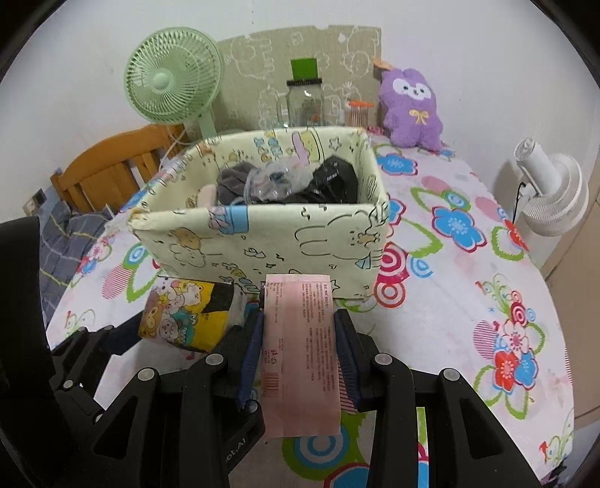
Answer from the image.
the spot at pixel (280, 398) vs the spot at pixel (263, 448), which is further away the spot at pixel (263, 448)
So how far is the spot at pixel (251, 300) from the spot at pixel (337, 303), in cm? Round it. ~8 centimeters
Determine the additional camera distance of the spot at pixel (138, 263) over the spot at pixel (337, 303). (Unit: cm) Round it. ~6 centimeters
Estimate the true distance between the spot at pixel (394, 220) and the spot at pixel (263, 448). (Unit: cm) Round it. ~26 centimeters
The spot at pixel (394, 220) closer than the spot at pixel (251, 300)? nope
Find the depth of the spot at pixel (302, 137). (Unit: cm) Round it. ~23 centimeters
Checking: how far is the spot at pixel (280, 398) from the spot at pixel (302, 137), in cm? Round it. ~24 centimeters
